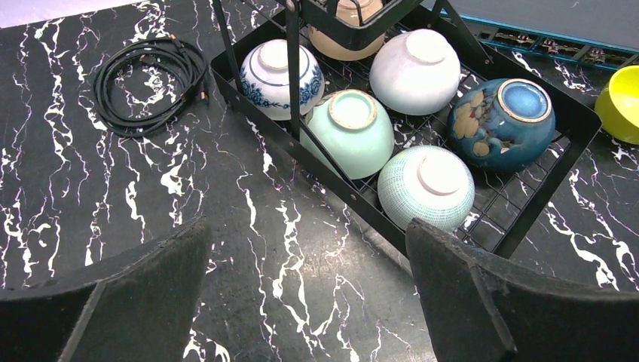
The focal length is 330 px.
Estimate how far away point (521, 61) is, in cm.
50.7
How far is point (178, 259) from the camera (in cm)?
11.3
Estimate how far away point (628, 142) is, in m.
0.435
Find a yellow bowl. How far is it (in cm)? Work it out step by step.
Pixel: (618, 101)
Opposite edges: (616, 72), (616, 138)
Size in the image = 138 - 72 = 66 px
Actual size ≈ 8.9 cm
Distance from the camera = focal length · actual size / size in the image = 330 · 8.9 / 66 = 44.5 cm
